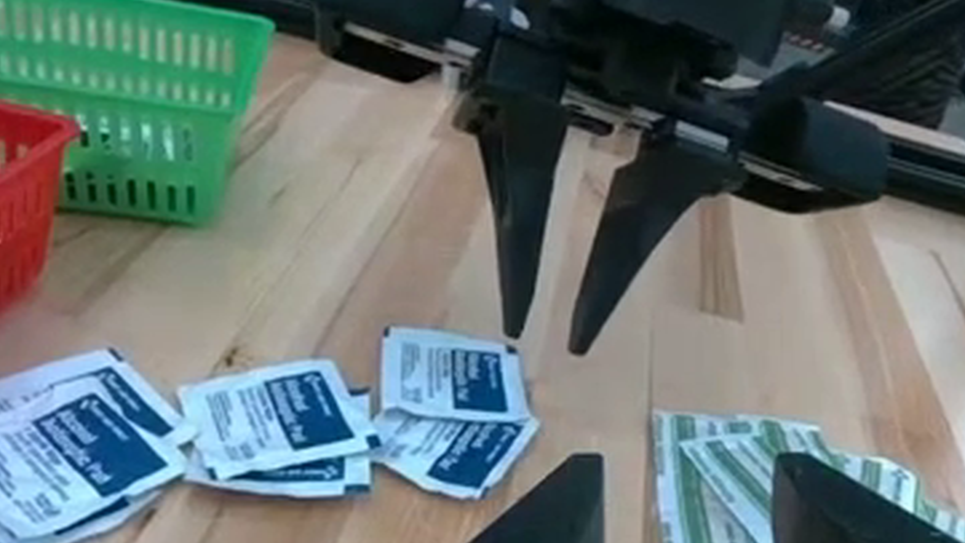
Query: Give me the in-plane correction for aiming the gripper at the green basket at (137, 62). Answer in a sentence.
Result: The sideways and vertical offset from the gripper's axis to the green basket is 0.229 metres to the left and 0.044 metres up.
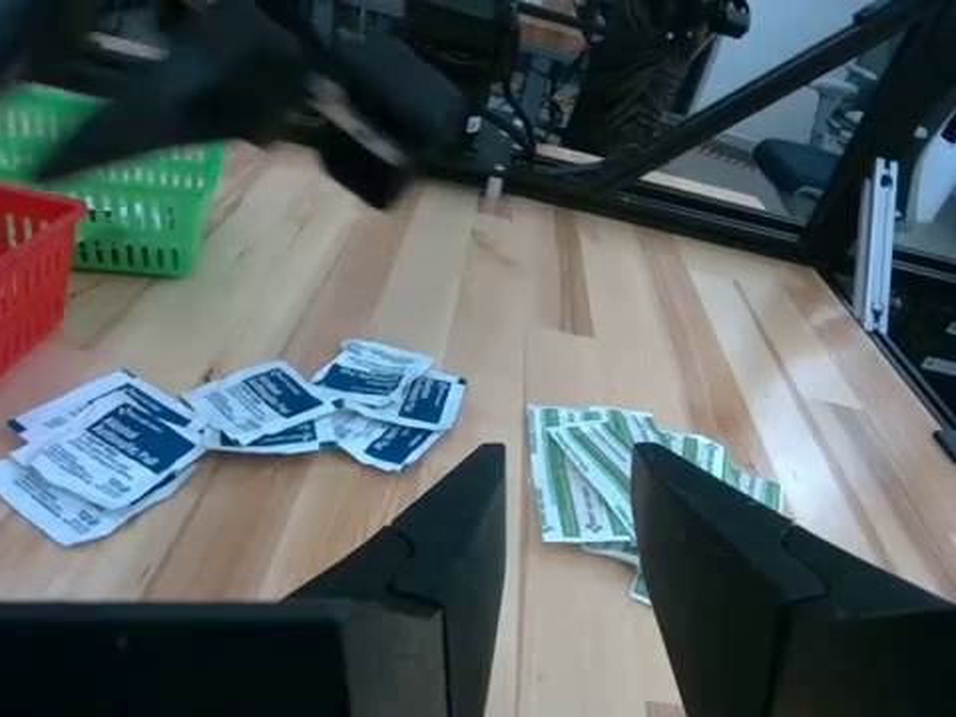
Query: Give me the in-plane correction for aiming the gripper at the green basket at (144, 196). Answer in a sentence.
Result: The sideways and vertical offset from the gripper's axis to the green basket is 0.190 metres to the left and 0.026 metres up.
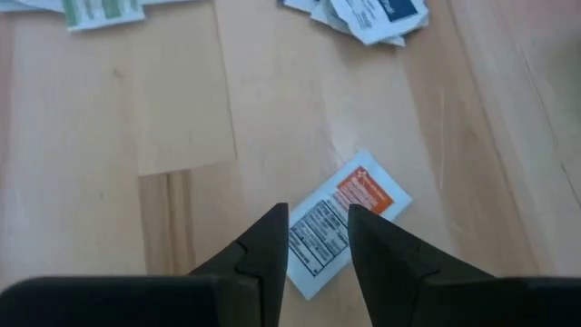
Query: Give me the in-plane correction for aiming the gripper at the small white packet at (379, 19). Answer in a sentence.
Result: The sideways and vertical offset from the gripper's axis to the small white packet at (379, 19) is 0.033 metres to the right and 0.070 metres up.
